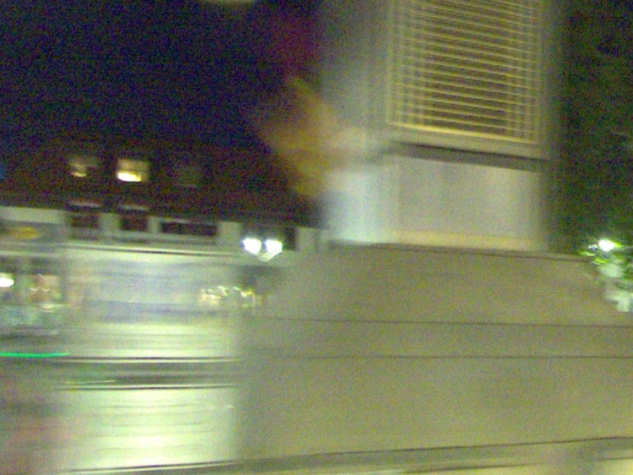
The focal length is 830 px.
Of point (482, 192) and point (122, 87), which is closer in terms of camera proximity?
point (122, 87)

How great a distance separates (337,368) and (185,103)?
7.08 feet

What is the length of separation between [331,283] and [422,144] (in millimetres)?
1726

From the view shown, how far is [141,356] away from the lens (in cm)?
480

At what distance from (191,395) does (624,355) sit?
3.87 metres

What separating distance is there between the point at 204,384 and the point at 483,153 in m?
3.91

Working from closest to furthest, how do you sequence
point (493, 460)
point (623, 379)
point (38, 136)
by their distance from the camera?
point (493, 460), point (623, 379), point (38, 136)

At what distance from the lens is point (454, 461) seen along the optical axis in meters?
5.40

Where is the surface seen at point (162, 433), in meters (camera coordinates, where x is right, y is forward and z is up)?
(-0.83, 4.76, -1.04)

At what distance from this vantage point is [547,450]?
19.7ft

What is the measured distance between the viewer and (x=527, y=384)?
638cm

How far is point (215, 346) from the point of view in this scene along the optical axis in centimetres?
479

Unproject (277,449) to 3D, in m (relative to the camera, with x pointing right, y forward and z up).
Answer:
(-0.24, 5.32, -1.29)

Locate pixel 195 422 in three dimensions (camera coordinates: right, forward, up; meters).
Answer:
(-0.67, 4.82, -1.00)

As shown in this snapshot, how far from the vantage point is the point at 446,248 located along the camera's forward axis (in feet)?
23.4

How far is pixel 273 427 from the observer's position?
17.7ft

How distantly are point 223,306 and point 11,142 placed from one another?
57767mm

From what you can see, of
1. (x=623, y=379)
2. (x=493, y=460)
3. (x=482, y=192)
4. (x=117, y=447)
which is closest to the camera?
(x=117, y=447)

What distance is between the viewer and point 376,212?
7.35m

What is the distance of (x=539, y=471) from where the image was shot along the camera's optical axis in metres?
5.86

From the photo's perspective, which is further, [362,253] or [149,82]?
[362,253]

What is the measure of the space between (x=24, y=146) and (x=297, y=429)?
2066 inches

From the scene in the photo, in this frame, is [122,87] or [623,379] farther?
[623,379]
